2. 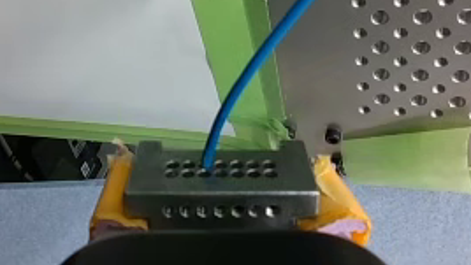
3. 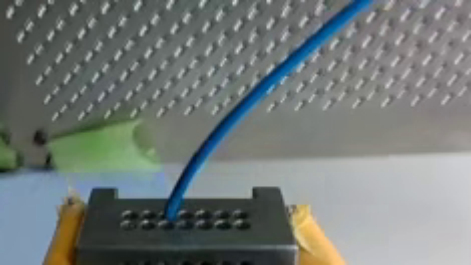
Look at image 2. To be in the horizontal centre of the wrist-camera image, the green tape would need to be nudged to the left.
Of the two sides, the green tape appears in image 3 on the left.
